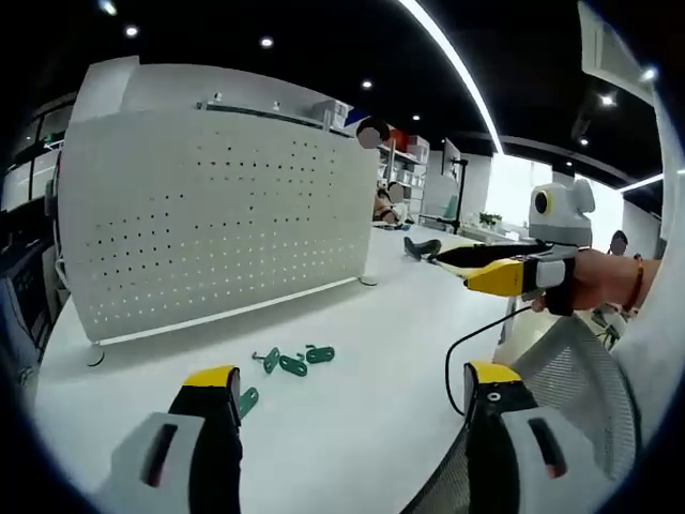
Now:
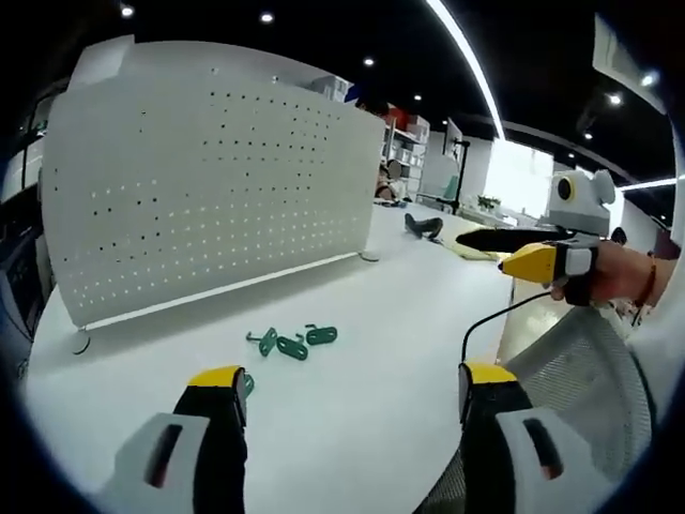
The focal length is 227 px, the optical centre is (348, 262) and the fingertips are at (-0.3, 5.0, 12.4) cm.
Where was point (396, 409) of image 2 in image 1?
[388, 421]
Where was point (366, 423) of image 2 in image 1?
[360, 433]
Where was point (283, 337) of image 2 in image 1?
[285, 356]
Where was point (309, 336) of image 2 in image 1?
[309, 355]
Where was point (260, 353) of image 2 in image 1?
[264, 371]
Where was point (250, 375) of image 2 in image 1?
[255, 388]
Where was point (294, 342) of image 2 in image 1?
[295, 360]
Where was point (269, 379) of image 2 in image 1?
[272, 395]
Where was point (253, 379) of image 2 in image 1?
[257, 392]
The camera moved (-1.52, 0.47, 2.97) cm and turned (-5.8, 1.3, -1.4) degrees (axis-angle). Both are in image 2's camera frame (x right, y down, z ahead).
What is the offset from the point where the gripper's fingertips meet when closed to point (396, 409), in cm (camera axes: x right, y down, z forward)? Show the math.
In image 1: (388, 421)
Lens distortion: too large to triangulate
Estimated depth ≈ 21.0 cm
Right of the camera ≈ 5.4 cm
Down from the camera ≈ 16.5 cm
From the fingertips = (right, down, depth) − fingertips = (5.4, 16.5, 21.0) − (-0.3, 5.0, 12.4) = (5.7, 11.5, 8.6) cm
Is that point where the fingertips would close? no
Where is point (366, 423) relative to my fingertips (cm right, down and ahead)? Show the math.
In image 1: (360, 433)
Lens distortion: too large to triangulate
Estimated depth ≈ 19.2 cm
Right of the camera ≈ 1.9 cm
Down from the camera ≈ 16.8 cm
From the fingertips = (right, down, depth) − fingertips = (1.9, 16.8, 19.2) − (-0.3, 5.0, 12.4) = (2.2, 11.8, 6.8) cm
Is that point where the fingertips would close? no
